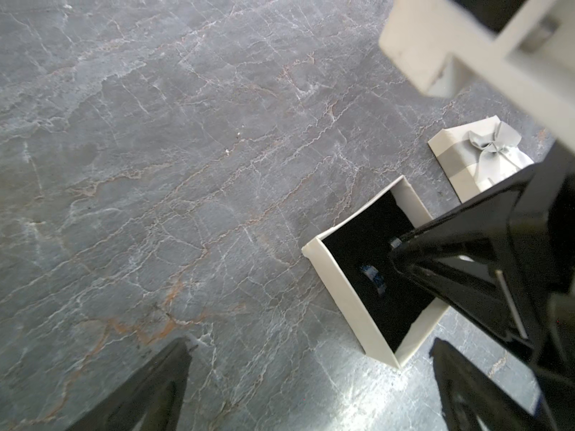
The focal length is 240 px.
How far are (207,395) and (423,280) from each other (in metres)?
0.12

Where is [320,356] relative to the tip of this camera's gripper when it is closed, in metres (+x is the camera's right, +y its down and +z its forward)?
(0.010, 0.025, 0.041)

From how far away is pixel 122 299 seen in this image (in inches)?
5.12

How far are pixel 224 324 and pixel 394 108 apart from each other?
0.680 ft

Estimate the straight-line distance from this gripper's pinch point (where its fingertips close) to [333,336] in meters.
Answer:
0.05

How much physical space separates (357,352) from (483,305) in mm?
71

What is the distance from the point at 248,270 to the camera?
0.14 metres

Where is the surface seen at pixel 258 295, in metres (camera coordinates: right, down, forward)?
(-0.016, 0.043, 0.141)

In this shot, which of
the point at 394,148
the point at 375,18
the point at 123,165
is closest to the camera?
the point at 123,165

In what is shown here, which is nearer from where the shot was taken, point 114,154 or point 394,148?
point 114,154

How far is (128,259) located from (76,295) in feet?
0.08

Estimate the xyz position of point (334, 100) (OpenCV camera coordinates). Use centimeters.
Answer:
(4.0, -9.0, 19.7)

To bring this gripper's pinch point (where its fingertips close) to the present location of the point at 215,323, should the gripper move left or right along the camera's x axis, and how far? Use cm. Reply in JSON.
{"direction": "left", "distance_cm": 4.7}

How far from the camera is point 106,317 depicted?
0.415 ft

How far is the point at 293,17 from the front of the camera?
0.22m

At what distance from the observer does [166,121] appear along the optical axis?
0.16m

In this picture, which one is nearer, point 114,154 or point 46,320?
point 46,320

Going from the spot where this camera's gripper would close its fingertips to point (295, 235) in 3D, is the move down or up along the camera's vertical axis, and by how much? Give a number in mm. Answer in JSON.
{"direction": "up", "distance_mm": 37}

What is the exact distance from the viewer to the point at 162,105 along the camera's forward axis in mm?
167

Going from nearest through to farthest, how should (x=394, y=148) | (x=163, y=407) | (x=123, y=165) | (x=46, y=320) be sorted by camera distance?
1. (x=163, y=407)
2. (x=46, y=320)
3. (x=123, y=165)
4. (x=394, y=148)

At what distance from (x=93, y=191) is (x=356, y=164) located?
166 mm

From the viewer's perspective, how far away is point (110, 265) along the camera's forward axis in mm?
134

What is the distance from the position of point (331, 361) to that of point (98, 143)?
0.591ft

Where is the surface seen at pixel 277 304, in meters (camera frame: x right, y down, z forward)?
(-0.005, 0.048, 0.141)

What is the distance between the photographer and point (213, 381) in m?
0.12

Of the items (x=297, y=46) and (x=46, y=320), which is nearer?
(x=46, y=320)

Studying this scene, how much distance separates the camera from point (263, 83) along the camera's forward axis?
0.19 metres
